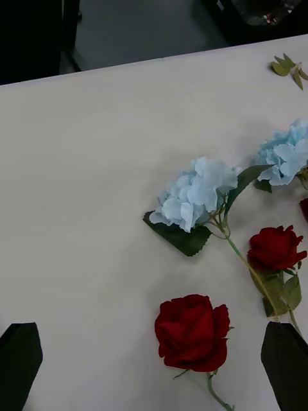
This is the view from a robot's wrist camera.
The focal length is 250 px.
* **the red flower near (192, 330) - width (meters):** 0.08
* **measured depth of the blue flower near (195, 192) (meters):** 0.30
